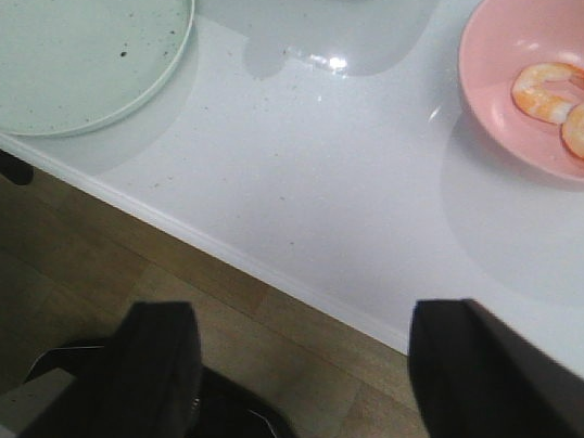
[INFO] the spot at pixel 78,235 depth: 1191 mm
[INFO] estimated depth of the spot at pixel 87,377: 92 mm
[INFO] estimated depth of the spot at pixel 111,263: 1165 mm
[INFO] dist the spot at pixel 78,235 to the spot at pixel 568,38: 1086 mm
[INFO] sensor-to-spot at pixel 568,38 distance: 327 mm
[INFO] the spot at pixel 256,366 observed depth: 1068 mm
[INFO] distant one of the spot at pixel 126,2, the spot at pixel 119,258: The spot at pixel 119,258
